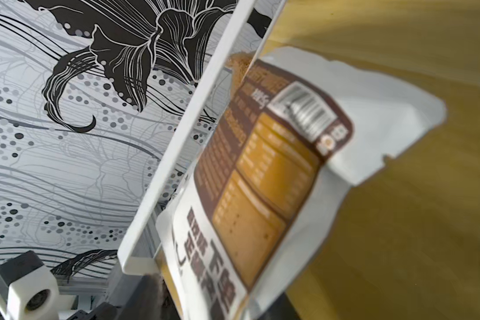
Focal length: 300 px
TCP lateral offset to the white pouch: Right by 1.2 inches.
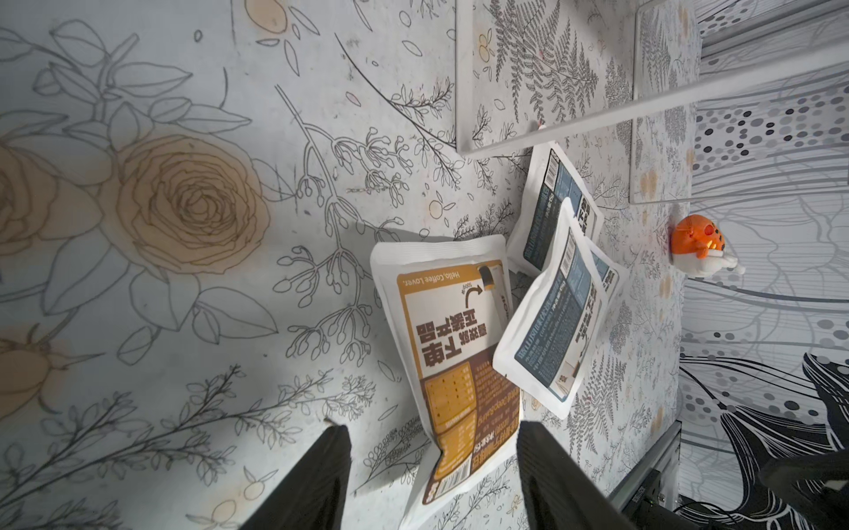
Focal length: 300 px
TCP lateral offset to the brown-label pouch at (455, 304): Right by 0.5 inches.
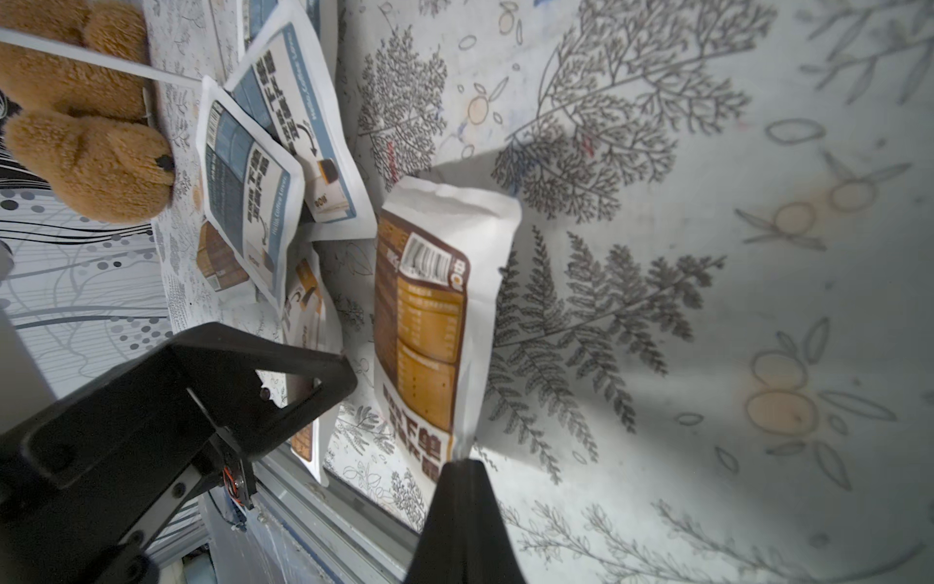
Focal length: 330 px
TCP lateral offset to the white pouch at (280, 86): Left by 3.4 inches.
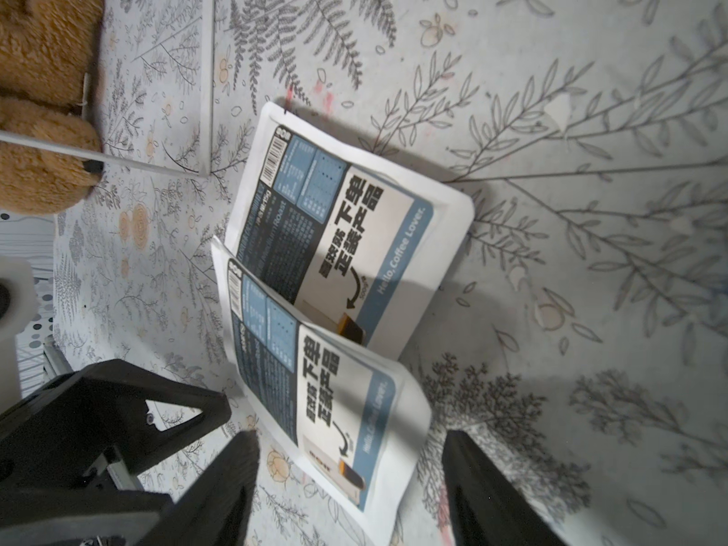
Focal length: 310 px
TCP lateral offset to the brown plush bear at (10, 50): Left by 12.4 inches.
